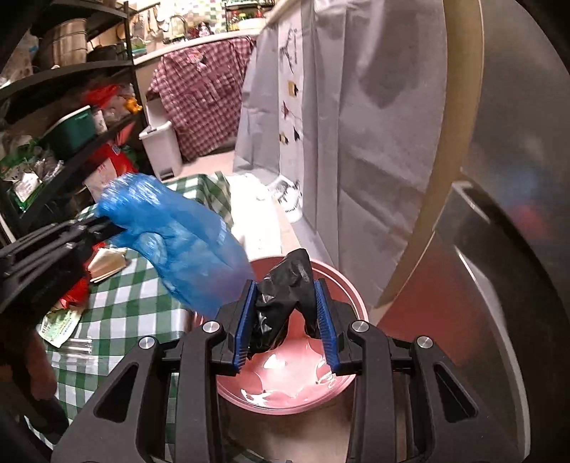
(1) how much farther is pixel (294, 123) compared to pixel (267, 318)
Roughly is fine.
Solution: 0.60 metres
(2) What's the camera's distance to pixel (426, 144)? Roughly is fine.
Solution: 0.18 metres
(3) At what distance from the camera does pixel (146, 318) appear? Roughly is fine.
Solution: 0.24 metres
